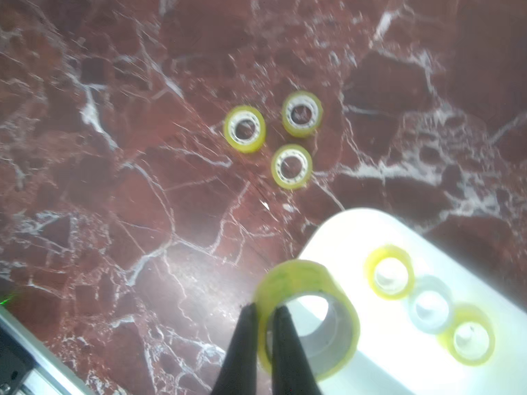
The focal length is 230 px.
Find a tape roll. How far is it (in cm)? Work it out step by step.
Position in the image: (244, 115)
Edge pixels: (223, 129), (266, 129)
Span in the image = 266 - 223 = 43 px
Actual span: about 4.9 cm
Depth = focal length * actual span / span in the image = 230 * 4.9 / 43 = 26.2 cm
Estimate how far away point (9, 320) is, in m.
0.29
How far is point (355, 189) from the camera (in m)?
0.27
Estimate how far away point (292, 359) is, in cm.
6.6
